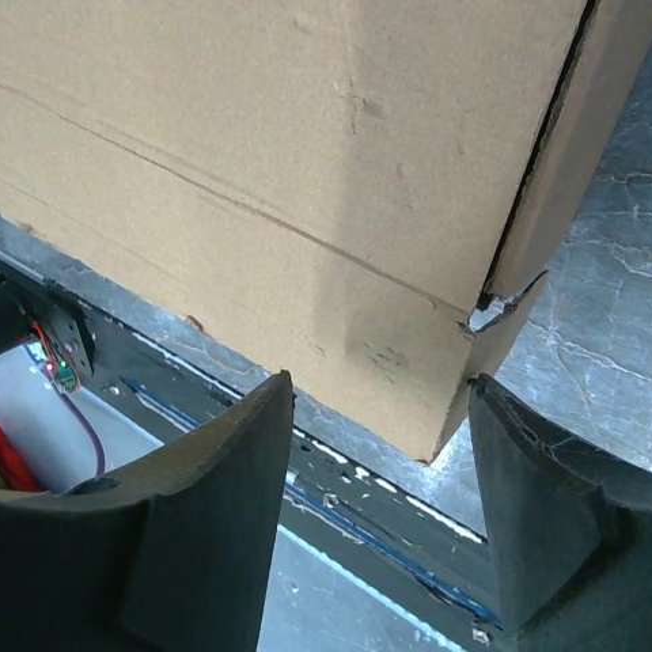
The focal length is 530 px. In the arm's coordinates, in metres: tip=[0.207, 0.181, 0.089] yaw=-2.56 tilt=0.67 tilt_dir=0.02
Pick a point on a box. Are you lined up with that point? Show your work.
Box: at (321, 177)
Going straight down, the gripper lands at: (384, 382)
Error right in the image: about -0.019 m
Error up in the image: about 0.055 m
Image right, in the arm's axes = (cos(yaw), sin(yaw)) = (cos(-2.56), sin(-2.56)) = (-0.836, -0.549)
Image up, in the arm's axes = (-sin(yaw), cos(yaw)) = (0.549, -0.836)
Move = error right * image right + error up * image up = -0.019 * (-0.836, -0.549) + 0.055 * (0.549, -0.836) = (0.046, -0.036) m
New position = tip + move = (0.207, 0.181) + (0.046, -0.036) = (0.253, 0.145) m
Distance to move = sqrt(0.046^2 + (-0.036)^2) = 0.058 m
Lined up (within 0.02 m)? 0.058 >= 0.02, so no
